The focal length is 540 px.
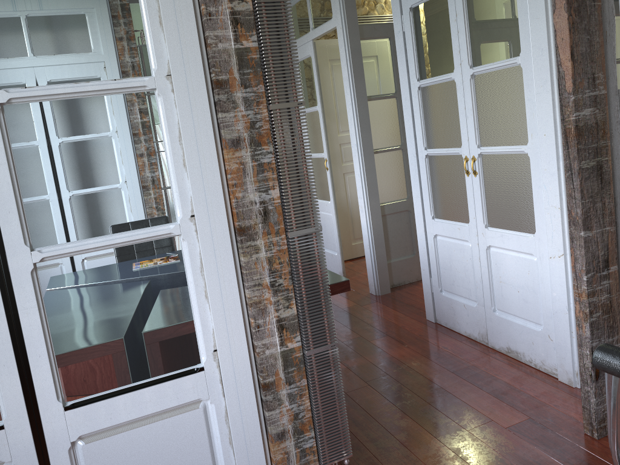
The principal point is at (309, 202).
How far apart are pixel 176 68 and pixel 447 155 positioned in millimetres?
2083

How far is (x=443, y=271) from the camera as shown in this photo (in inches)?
137

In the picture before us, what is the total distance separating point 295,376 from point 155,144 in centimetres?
86

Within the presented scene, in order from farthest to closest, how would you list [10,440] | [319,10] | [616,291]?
[319,10]
[616,291]
[10,440]

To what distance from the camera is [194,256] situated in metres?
1.62

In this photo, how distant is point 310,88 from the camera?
493 centimetres

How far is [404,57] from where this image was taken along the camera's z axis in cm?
342

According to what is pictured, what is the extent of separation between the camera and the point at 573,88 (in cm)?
200

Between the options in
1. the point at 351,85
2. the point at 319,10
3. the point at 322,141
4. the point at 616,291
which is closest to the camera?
the point at 616,291

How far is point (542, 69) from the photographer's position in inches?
96.2

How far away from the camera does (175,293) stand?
1619 mm

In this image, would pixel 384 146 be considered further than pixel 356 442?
Yes

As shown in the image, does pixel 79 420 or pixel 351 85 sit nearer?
pixel 79 420

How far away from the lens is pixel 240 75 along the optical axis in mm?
1611

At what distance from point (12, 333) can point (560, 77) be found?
203 cm

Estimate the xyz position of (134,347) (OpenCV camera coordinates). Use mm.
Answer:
(-518, 428, 1585)

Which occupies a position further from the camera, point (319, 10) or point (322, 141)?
point (322, 141)

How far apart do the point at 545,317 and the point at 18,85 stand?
8.24ft

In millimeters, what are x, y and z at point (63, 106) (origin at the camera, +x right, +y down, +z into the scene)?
(-676, -262, 1468)

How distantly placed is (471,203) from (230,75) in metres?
1.93

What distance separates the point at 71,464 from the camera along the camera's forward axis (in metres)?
1.53

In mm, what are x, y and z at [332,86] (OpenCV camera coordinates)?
(225, -1179, 5464)

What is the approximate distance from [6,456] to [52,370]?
250mm
